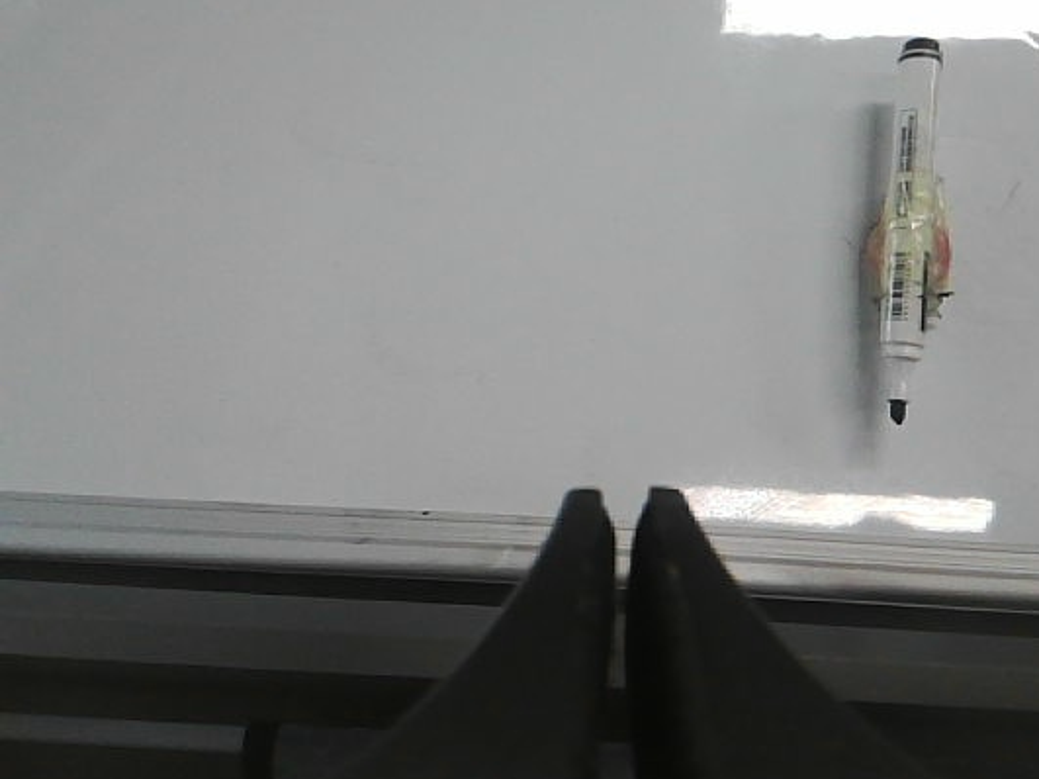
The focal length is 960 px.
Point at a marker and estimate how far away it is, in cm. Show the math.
Location: (910, 245)
Endpoints: (875, 231), (948, 231)
Size in pixels = 948 − 875 = 73 px
Physical size ≈ 2.5 cm
Distance from the camera = focal length × physical size ÷ size in pixels = 960 × 2.5 ÷ 73 = 32.9 cm
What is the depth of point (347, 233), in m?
0.343
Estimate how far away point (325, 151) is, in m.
0.352
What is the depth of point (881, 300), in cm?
32.9
